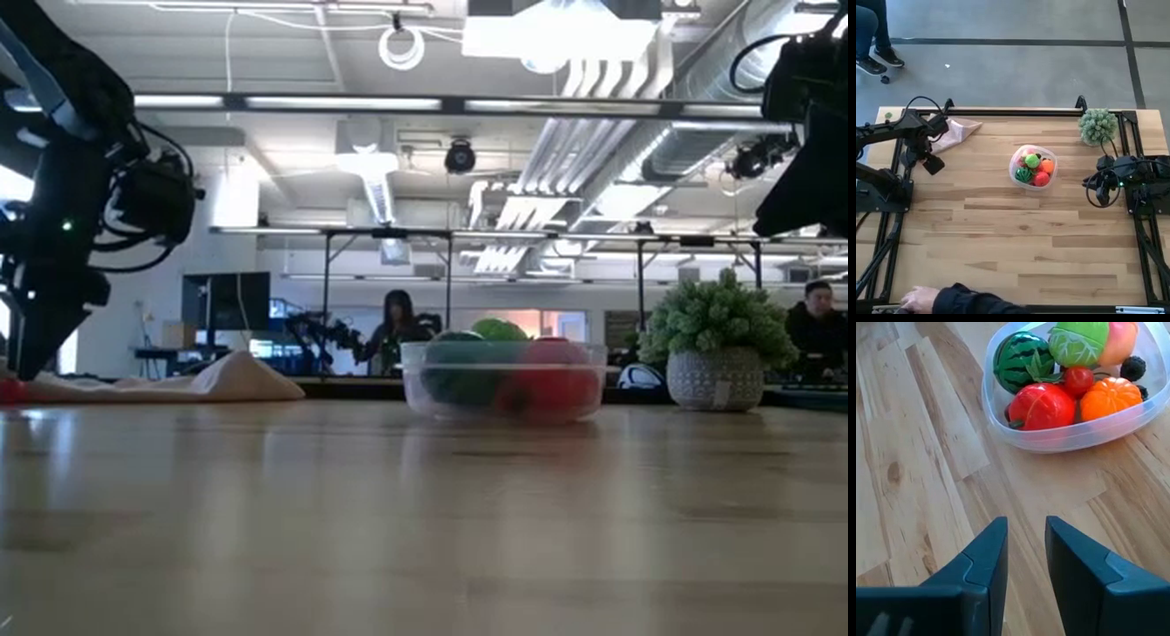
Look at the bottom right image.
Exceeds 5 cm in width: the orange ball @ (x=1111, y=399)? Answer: No.
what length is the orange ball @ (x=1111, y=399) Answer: 5.1 cm.
